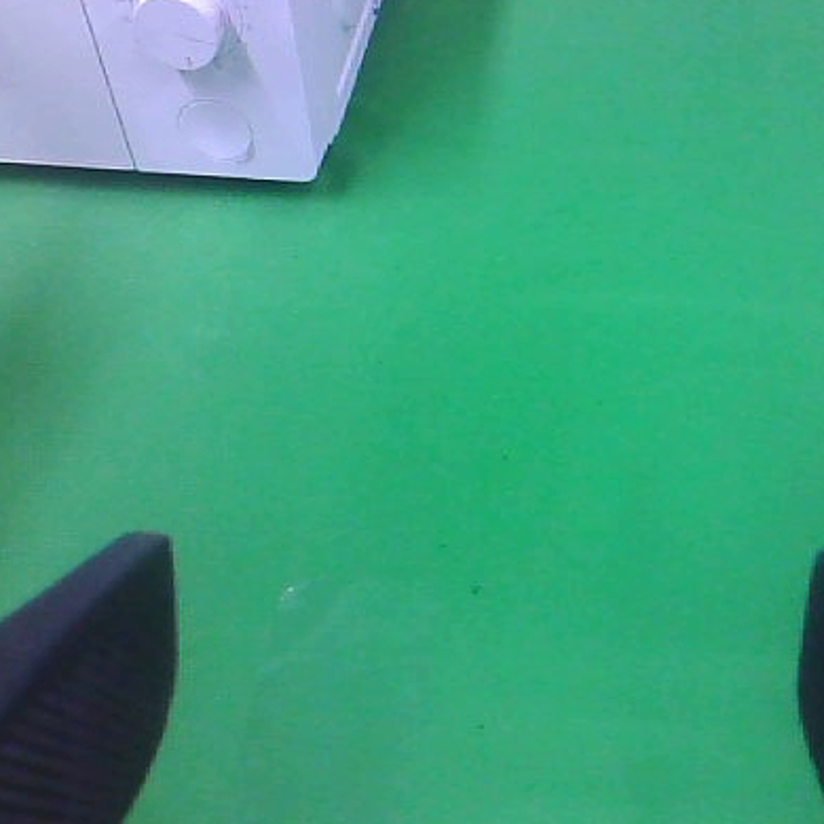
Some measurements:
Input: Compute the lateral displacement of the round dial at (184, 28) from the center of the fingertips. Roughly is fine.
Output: It comes to 5 in to the left.
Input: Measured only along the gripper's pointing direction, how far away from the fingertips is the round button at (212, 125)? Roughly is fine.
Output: I'd say 16 in.
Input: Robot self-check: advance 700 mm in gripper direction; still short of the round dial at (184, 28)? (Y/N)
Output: N.
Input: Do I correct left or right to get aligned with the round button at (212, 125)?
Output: Left, I think.
